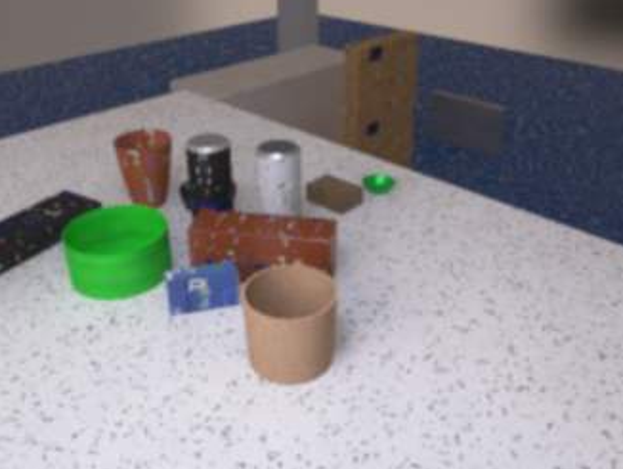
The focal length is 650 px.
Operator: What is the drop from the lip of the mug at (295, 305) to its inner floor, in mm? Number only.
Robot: 68
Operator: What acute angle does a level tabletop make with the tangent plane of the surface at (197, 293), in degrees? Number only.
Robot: 90
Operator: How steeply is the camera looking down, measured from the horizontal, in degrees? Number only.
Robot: 30
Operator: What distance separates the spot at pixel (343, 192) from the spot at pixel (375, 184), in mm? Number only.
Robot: 92
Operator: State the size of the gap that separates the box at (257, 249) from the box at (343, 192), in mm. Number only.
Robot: 127
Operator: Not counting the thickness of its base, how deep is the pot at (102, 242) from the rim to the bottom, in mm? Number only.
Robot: 48
